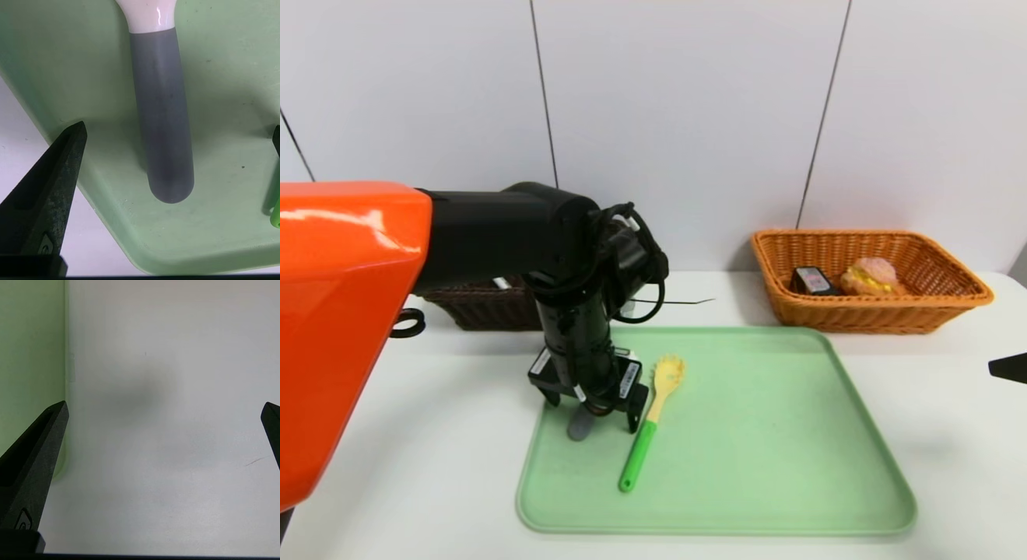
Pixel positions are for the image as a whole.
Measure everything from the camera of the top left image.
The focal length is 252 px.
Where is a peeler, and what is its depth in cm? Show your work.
Position in the image: (162, 116)
Endpoints: (136, 102), (186, 97)
Apparent span = sqrt((186 - 136)^2 + (102 - 97)^2) = 50 px
Physical span: about 2.1 cm
Depth = focal length * physical span / apparent span = 252 * 2.1 / 50 = 10.6 cm
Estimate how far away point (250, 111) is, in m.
0.122
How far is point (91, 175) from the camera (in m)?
0.147
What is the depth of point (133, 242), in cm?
18.0
